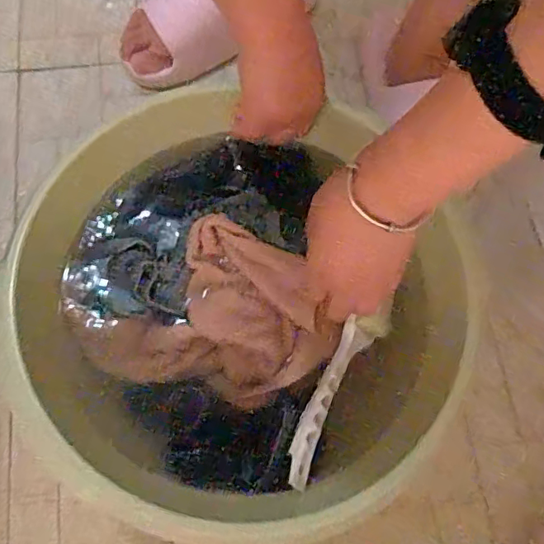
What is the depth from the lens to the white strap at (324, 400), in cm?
45.7
